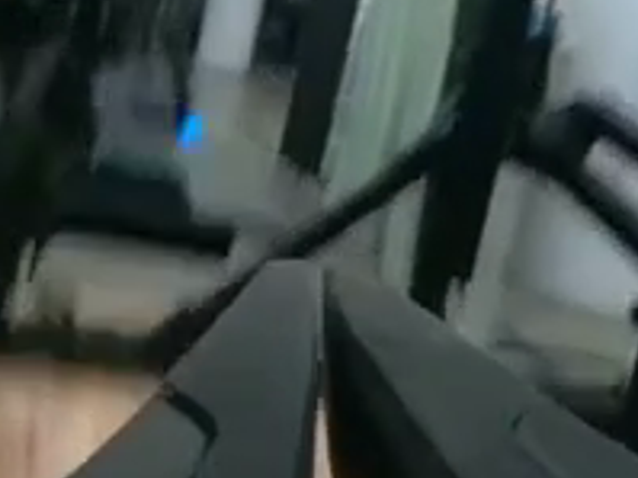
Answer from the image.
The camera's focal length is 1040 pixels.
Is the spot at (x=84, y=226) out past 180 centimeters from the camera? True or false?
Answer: False
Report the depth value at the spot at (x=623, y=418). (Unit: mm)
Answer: It's about 1067 millimeters away.
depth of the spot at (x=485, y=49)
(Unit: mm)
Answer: 898 millimeters or so.
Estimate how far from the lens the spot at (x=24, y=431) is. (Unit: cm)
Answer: Somewhere near 74.4 centimeters.
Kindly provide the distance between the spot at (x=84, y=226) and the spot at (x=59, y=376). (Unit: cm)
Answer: Straight line: 44.5 centimeters.
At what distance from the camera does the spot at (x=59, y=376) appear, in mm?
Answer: I'd say 845 millimeters.
